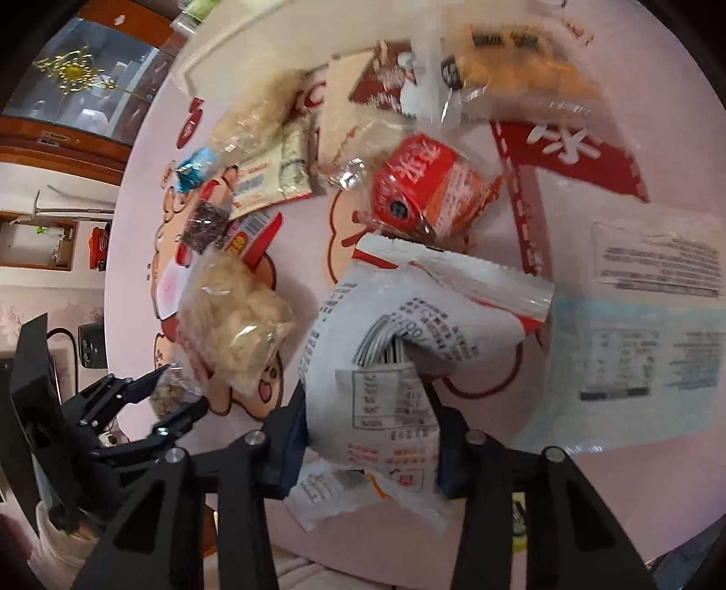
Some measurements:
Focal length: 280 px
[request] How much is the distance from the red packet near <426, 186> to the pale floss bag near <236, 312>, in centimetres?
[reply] roughly 12.2cm
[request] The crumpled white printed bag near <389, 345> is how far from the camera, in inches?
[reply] Close to 3.4in.
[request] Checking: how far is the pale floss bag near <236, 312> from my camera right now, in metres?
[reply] Roughly 0.150m from the viewpoint.
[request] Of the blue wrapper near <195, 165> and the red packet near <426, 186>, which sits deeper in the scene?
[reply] I think the blue wrapper.
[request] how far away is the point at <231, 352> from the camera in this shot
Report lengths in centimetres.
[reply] Looks like 15.1cm.
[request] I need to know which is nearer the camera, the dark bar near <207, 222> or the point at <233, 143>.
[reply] That's the point at <233, 143>.
